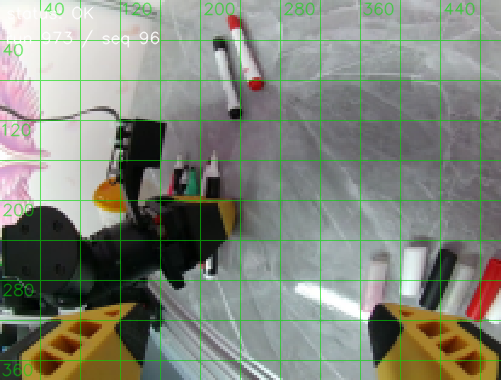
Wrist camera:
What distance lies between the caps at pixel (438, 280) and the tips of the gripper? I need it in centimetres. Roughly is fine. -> approx. 11 centimeters
